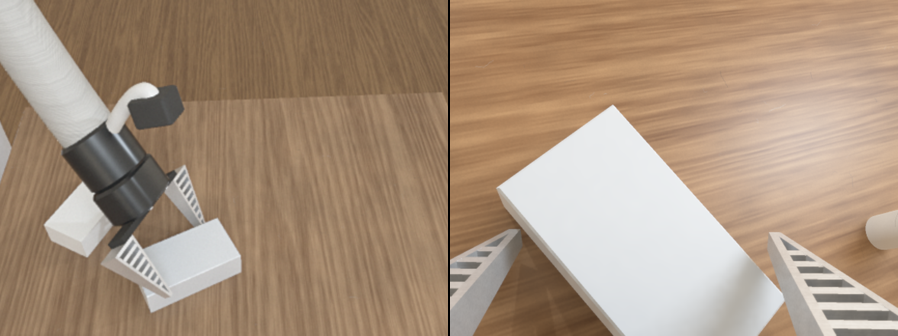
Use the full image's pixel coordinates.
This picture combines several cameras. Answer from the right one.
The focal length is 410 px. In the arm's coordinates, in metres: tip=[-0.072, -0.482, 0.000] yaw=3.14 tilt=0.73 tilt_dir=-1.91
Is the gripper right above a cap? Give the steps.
Cap: pixel (889, 229)
Spot straight below the gripper: (633, 245)
Gap right in the image ≈ 0.114 m
Gap up in the image ≈ 0.010 m
Image right, in the arm's axes = (cos(yaw), sin(yaw)) = (cos(3.14), sin(3.14)) = (-1.000, 0.002)
Image up, in the arm's axes = (-sin(yaw), cos(yaw)) = (-0.002, -1.000)
Move = gap right · image right + gap up · image up = 0.114 · (-1.000, 0.002) + 0.010 · (-0.002, -1.000) = (-0.114, -0.010) m
Target = tip + move = (-0.072, -0.482) + (-0.114, -0.010) = (-0.186, -0.492) m
Distance to move = √((-0.114)² + (-0.010)²) = 0.114 m
Lined up (within 0.02 m)? 0.114 ≥ 0.02, so no
